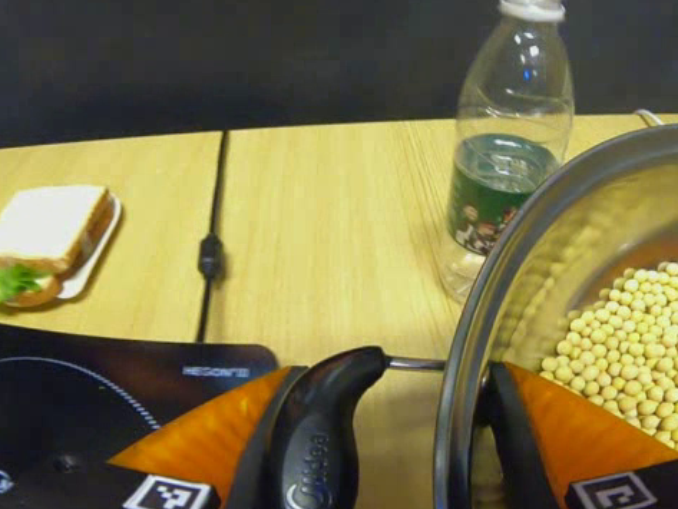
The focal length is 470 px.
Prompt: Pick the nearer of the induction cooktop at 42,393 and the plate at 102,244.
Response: induction cooktop

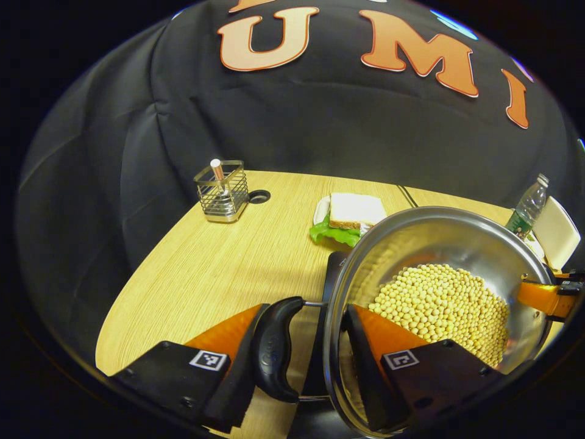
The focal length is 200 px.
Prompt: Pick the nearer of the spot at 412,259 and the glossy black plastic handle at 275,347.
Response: glossy black plastic handle at 275,347

